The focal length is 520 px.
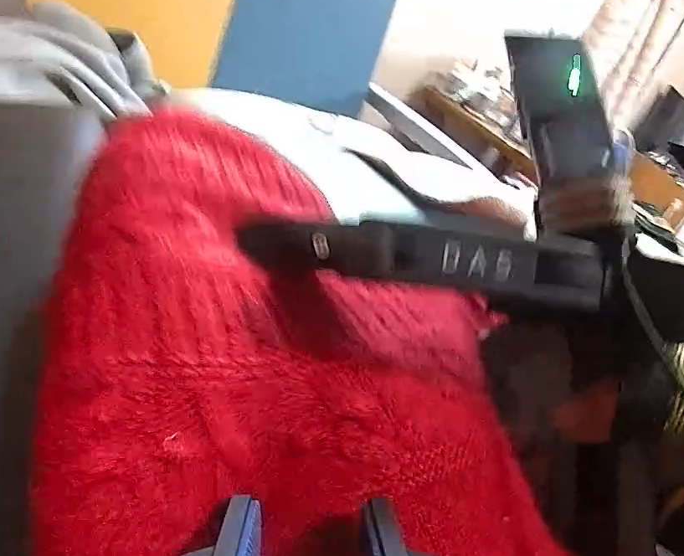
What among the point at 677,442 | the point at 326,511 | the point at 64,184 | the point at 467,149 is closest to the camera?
the point at 326,511

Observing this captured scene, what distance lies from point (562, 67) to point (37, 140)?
1.177ft

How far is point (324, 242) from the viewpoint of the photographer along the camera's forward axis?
0.151 m

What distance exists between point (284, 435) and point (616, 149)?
14.6 centimetres

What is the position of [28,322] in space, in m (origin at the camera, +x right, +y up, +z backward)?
(-0.141, -0.015, -0.200)

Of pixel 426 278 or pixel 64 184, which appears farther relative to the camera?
pixel 64 184

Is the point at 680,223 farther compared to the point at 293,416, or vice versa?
the point at 680,223

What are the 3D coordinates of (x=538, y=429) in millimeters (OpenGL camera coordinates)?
(74, -54, -175)

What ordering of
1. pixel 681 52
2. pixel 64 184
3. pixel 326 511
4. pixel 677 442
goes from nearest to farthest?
pixel 326 511 < pixel 677 442 < pixel 64 184 < pixel 681 52

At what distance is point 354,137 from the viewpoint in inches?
36.02

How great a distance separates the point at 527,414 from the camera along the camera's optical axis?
0.175 m

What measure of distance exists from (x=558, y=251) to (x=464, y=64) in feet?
5.290

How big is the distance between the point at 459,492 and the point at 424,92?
5.150 feet

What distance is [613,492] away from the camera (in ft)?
0.551

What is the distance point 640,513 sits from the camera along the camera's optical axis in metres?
0.164

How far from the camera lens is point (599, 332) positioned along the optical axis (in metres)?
0.160

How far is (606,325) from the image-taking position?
0.518 feet

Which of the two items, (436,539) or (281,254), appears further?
(281,254)

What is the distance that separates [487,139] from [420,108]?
1.011 ft

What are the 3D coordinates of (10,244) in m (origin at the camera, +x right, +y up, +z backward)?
(-0.177, 0.025, -0.236)

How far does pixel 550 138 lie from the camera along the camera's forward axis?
0.537 ft

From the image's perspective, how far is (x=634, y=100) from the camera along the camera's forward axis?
162.3cm

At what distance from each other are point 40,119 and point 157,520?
39.6 cm
